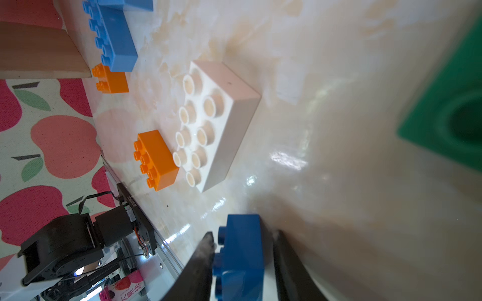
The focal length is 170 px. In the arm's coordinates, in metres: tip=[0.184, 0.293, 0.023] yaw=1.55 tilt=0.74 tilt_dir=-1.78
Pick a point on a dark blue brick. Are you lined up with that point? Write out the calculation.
Dark blue brick: at (241, 255)
Where the gripper would land if it went straight down: (257, 228)
Offset right in the image ~ 0.009 m (measured parallel to the ground, though from here the point appears left of the landing spot)
Offset up in the image ~ 0.007 m (measured parallel to the ground, though from here the point appears below the landing spot)
Image right, in the arm's axes = (cos(yaw), sin(yaw)) = (cos(1.55), sin(1.55)) = (0.021, 1.000)
Image up, in the arm's axes = (-sin(yaw), cos(yaw)) = (-1.000, 0.021)
Move = offset right * image right + offset up * image up = 0.009 * (0.021, 1.000) + 0.007 * (-1.000, 0.021) = (-0.007, 0.009) m
Target = tip + move = (0.184, 0.293) + (-0.007, 0.009) = (0.177, 0.302) m
Distance to move = sqrt((-0.007)**2 + 0.009**2) = 0.011 m
Lined up (within 0.02 m)? 0.011 < 0.02, so yes
